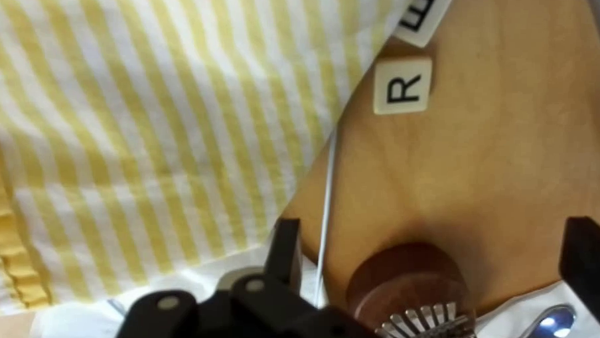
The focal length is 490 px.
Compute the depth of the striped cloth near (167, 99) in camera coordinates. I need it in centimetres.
about 14.4 centimetres
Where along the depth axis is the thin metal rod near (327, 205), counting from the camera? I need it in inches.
about 7.3 inches
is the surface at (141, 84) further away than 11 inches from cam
nope
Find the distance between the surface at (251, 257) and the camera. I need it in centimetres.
about 19.2 centimetres
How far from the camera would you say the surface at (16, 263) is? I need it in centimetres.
about 14.7 centimetres
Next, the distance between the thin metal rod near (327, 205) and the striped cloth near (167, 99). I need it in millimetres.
about 73 millimetres
